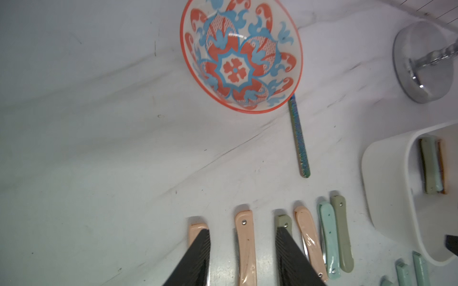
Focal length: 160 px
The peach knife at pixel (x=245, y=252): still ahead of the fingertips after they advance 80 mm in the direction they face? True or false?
False

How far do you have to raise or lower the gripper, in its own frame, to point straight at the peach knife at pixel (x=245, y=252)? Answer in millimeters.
down by 94

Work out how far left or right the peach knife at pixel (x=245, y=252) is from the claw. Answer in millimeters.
right by 9

